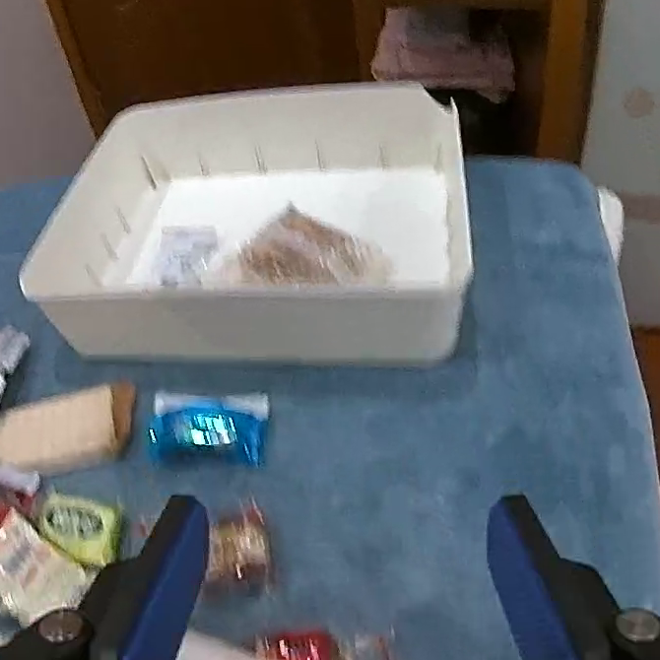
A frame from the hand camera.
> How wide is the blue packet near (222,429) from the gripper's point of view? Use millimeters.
39 mm
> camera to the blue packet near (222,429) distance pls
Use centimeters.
37.4 cm
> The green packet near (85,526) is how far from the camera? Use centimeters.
34.3 cm
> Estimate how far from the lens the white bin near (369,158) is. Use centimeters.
54.2 cm
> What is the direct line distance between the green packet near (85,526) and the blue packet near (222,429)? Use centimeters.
11.0 cm
